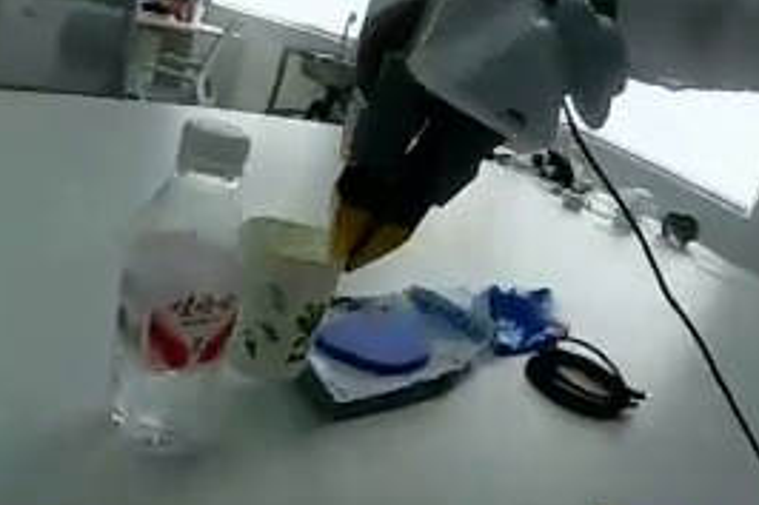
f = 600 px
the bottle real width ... 5.6 cm.
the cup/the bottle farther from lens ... The cup.
